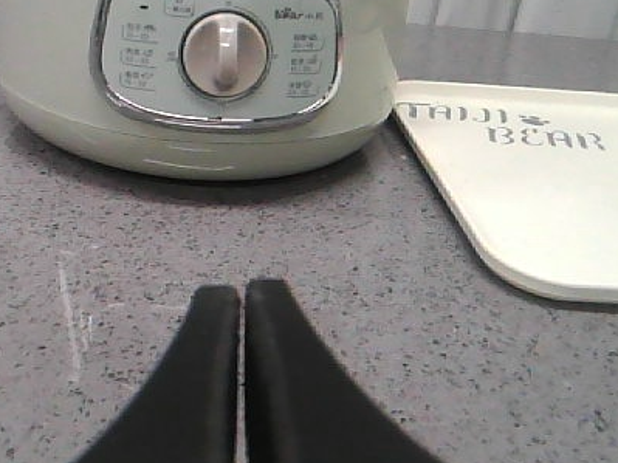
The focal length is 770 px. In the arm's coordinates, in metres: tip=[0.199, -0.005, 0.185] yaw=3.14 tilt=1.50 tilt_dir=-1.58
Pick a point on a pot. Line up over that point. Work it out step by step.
Pot: at (194, 30)
Where the gripper would land: below the image
Offset right in the image ≈ -0.011 m
Offset up in the image ≈ 0.240 m
Image right, in the arm's axes = (cos(yaw), sin(yaw)) = (cos(3.14), sin(3.14)) = (-1.000, 0.002)
Image up, in the arm's axes = (-sin(yaw), cos(yaw)) = (-0.002, -1.000)
Move = offset right * image right + offset up * image up = -0.011 * (-1.000, 0.002) + 0.240 * (-0.002, -1.000) = (0.011, -0.240) m
New position = tip + move = (0.199, -0.005) + (0.011, -0.240) = (0.210, -0.245) m
Distance to move = sqrt(0.011^2 + (-0.240)^2) = 0.240 m
Lined up before moving (within 0.02 m)? 0.240 >= 0.02, so no
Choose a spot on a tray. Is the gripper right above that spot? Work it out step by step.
Tray: at (592, 197)
Where the gripper would land: below the image
Offset right in the image ≈ 0.220 m
Offset up in the image ≈ 0.281 m
Image right, in the arm's axes = (cos(yaw), sin(yaw)) = (cos(3.14), sin(3.14)) = (-1.000, 0.002)
Image up, in the arm's axes = (-sin(yaw), cos(yaw)) = (-0.002, -1.000)
Move = offset right * image right + offset up * image up = 0.220 * (-1.000, 0.002) + 0.281 * (-0.002, -1.000) = (-0.221, -0.281) m
New position = tip + move = (0.199, -0.005) + (-0.221, -0.281) = (-0.022, -0.286) m
Distance to move = sqrt((-0.221)^2 + (-0.281)^2) = 0.357 m
Lined up (within 0.02 m)? 0.357 >= 0.02, so no
